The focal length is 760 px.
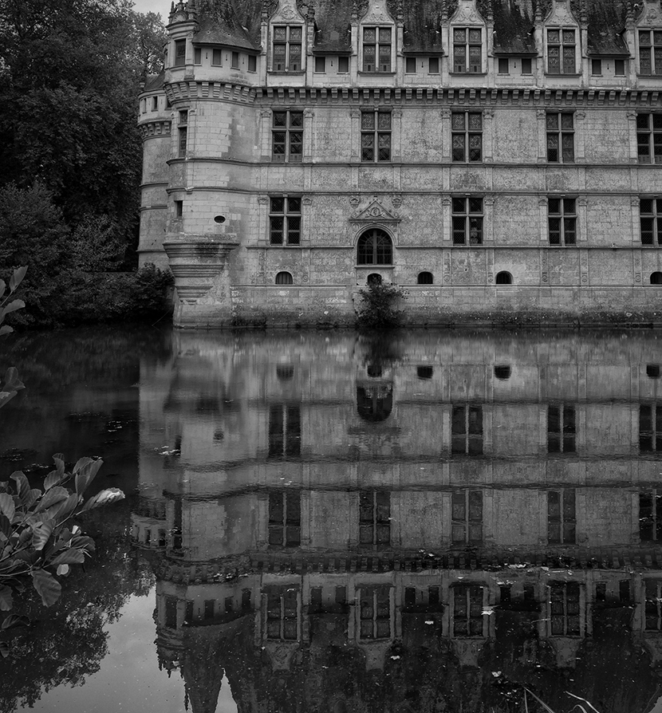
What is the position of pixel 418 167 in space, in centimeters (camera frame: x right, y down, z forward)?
(366, -787, 3150)

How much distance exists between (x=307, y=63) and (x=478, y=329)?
42.6 ft

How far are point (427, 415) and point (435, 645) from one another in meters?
7.28

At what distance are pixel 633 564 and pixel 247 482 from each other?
4.04 meters

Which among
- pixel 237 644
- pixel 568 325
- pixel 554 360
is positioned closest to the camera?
pixel 237 644

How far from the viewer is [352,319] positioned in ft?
102

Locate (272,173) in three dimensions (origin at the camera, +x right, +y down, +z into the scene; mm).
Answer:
(-2388, -7578, 31745)

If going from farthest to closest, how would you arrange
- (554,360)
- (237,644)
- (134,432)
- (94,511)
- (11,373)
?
(554,360)
(134,432)
(94,511)
(237,644)
(11,373)

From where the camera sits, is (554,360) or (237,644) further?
(554,360)

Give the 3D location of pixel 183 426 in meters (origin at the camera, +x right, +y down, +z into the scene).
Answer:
(-2.07, 0.99, 10.98)

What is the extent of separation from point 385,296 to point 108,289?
40.1ft

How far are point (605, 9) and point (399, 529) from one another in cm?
3301

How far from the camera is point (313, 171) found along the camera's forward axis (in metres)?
31.7

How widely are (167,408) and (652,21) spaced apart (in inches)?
1128

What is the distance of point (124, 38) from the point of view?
43.3 metres

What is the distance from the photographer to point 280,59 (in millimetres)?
31623

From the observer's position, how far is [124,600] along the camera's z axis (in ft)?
16.9

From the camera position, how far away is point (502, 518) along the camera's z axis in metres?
6.66

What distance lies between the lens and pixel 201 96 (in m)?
30.8

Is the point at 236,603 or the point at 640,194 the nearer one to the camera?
the point at 236,603

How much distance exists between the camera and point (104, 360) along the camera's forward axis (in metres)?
19.5

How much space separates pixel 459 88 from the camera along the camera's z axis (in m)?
31.2
